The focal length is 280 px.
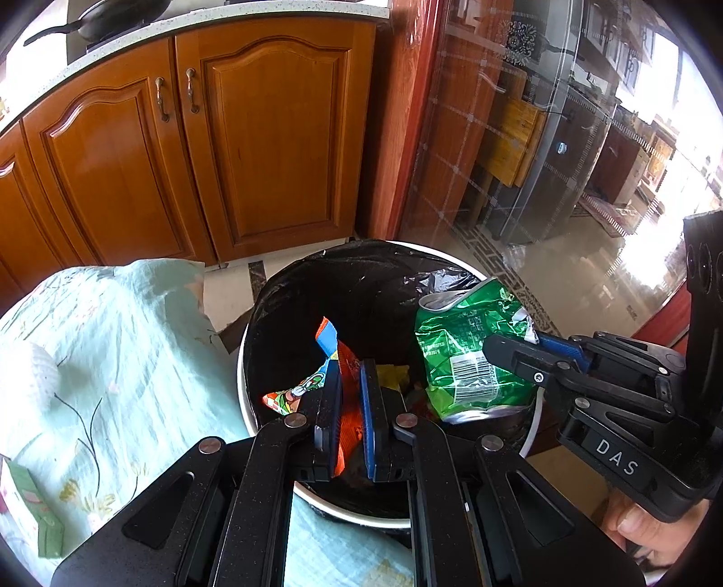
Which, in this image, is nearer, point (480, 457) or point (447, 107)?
point (480, 457)

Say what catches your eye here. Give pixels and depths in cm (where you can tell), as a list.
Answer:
- round white trash bin [246, 409]: 13.1 cm
- glass door [520, 149]
- pale green flowered cloth [104, 343]
- green bag [470, 357]: 13.9 cm
- small green carton [32, 510]

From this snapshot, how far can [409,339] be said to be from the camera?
0.914ft

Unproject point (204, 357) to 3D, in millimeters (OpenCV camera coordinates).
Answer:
(-107, 45, 186)

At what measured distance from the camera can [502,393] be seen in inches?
5.10

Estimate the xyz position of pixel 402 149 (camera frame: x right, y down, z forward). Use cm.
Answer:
(13.0, -35.2, 59.3)

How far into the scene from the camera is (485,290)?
0.137 metres

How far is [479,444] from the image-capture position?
0.212ft

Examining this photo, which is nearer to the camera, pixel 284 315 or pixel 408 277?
pixel 284 315

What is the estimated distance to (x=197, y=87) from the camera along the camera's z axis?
39.9 centimetres

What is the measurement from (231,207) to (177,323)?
57.4cm

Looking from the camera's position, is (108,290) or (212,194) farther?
(212,194)

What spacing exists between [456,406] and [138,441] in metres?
0.207

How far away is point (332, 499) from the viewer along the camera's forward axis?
107 millimetres

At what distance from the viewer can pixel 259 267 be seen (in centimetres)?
87.7

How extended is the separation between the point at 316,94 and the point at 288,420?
673 millimetres

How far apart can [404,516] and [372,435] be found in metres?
0.076

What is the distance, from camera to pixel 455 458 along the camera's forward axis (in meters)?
0.066
